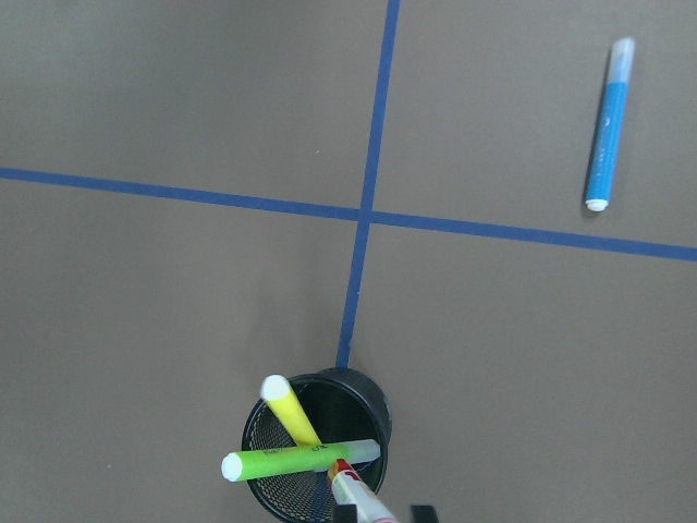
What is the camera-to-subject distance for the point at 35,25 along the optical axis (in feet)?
1.636

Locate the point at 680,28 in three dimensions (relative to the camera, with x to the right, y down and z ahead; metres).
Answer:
(0.267, -0.189, 0.404)

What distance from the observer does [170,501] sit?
446 millimetres

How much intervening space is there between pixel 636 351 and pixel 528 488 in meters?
0.136

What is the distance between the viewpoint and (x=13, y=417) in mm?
471

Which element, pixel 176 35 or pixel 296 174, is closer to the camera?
pixel 296 174

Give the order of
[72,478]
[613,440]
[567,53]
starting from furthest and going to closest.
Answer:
1. [72,478]
2. [567,53]
3. [613,440]

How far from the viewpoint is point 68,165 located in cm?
48.2

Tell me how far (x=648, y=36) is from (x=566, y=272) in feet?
0.668

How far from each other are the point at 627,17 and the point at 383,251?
275 mm

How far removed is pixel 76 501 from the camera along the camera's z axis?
45.8 centimetres

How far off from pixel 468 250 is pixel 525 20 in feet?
0.655

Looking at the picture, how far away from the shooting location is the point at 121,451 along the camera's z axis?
17.91 inches

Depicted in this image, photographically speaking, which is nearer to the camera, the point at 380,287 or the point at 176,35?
the point at 380,287

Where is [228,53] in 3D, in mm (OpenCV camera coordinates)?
(-110, -192, 463)

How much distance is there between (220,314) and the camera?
0.449 m

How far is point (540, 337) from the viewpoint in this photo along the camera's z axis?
0.402 m

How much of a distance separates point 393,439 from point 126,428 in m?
0.241

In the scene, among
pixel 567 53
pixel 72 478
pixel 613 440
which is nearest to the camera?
pixel 613 440

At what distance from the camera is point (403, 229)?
42.4cm

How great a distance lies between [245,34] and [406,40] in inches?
5.81

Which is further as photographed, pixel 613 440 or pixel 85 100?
pixel 85 100

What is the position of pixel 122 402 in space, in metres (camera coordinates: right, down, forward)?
(-0.205, 0.126, 0.458)
